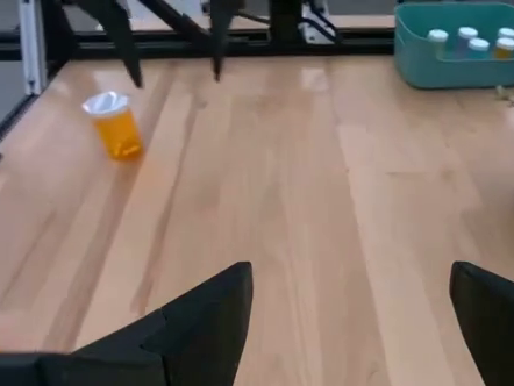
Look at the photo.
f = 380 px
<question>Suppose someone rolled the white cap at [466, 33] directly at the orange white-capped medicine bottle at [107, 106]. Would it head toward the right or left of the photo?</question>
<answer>Left.</answer>
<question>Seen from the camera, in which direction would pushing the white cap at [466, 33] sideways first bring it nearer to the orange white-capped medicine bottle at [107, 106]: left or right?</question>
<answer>Left.</answer>
